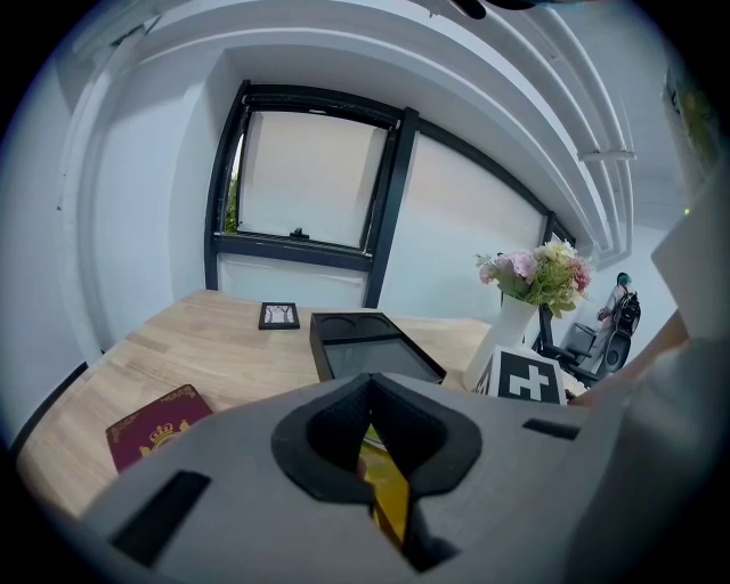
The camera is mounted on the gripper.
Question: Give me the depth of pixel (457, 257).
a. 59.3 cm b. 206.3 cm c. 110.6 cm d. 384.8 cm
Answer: c.

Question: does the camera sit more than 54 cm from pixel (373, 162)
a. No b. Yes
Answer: b.

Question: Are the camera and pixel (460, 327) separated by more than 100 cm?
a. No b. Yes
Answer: a.

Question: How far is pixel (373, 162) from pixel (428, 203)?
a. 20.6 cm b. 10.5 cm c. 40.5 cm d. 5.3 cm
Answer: c.

